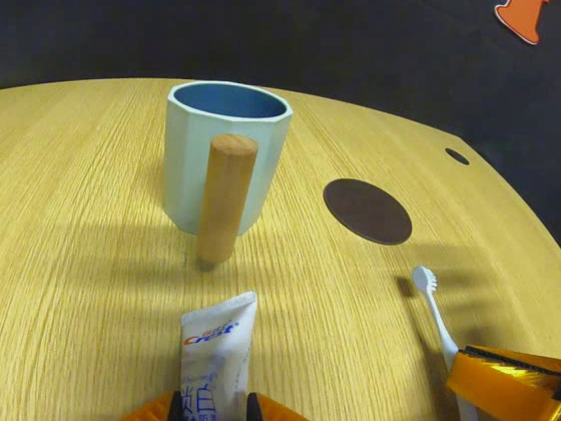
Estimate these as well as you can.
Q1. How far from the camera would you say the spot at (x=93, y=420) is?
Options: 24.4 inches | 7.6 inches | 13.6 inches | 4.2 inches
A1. 4.2 inches

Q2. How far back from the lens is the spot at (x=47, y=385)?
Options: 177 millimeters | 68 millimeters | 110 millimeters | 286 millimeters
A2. 110 millimeters

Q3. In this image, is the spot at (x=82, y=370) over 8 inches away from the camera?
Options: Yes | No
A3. No

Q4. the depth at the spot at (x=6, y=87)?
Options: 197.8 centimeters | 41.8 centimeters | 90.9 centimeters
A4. 41.8 centimeters

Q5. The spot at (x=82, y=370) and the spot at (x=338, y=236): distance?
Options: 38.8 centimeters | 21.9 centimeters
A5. 21.9 centimeters

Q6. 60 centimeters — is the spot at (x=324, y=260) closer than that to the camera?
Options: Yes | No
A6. Yes

